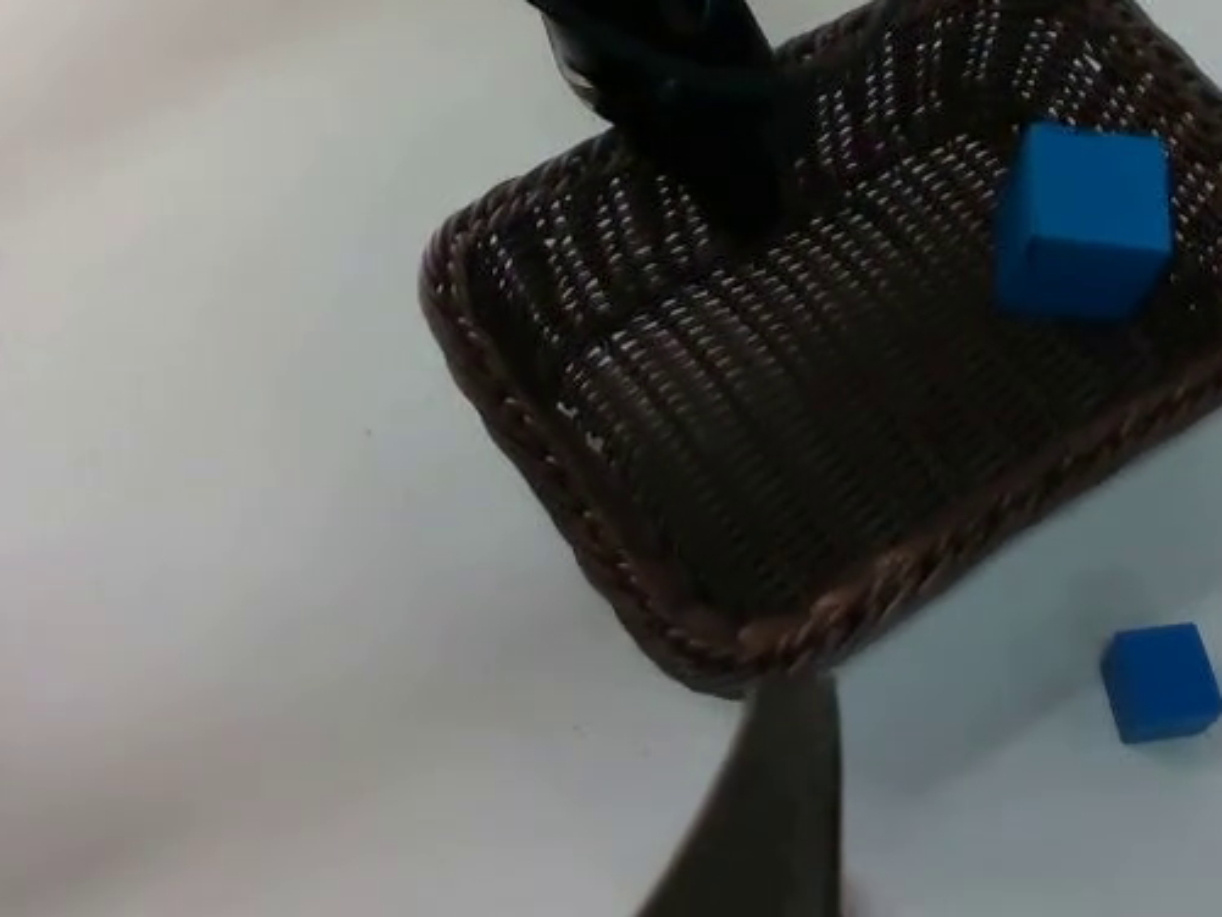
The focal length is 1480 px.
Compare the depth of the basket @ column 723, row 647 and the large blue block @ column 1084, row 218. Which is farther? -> The large blue block.
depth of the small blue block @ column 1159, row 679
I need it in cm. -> Around 48.0 centimetres.
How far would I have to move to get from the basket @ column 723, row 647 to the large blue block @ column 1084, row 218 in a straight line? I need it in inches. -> Around 8.1 inches.
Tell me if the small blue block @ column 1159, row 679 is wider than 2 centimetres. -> Yep.
